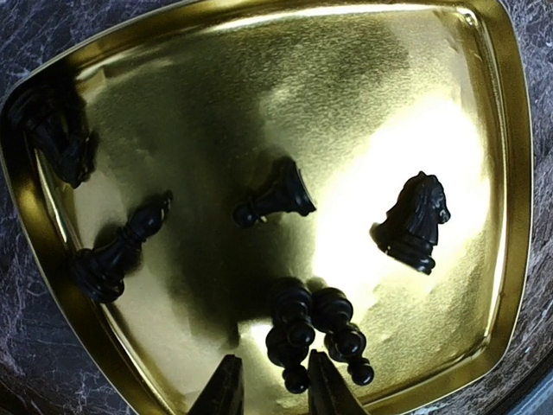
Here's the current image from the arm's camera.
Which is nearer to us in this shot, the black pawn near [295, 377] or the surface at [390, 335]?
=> black pawn near [295, 377]
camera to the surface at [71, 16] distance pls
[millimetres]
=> 68
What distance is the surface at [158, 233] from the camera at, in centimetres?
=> 9.0
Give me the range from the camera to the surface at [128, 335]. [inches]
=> 3.9
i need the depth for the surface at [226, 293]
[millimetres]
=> 98
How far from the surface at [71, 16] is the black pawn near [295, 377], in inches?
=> 5.5
